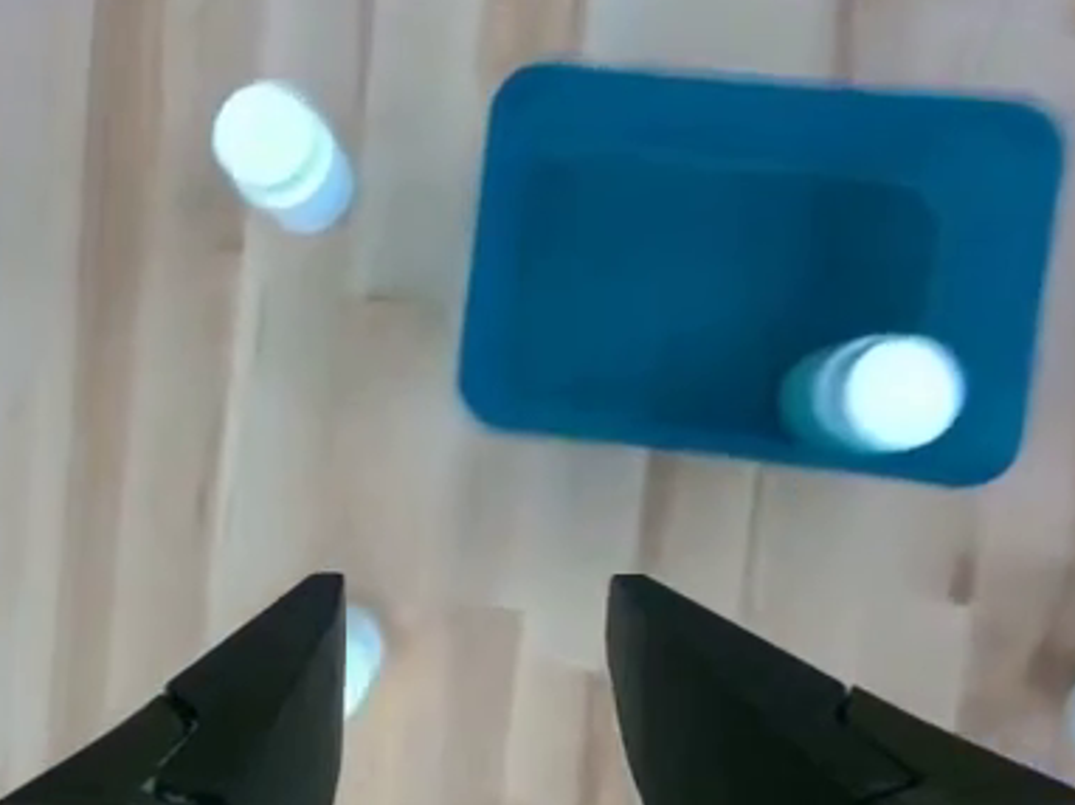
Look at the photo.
### Tell me how wide the bottle at (280, 153) is.
3.9 centimeters.

### Give your best guess for how wide the round white cap at (904, 378) is.
3.7 centimeters.

### Range to the bottle at (280, 153)?
32.0 centimeters.

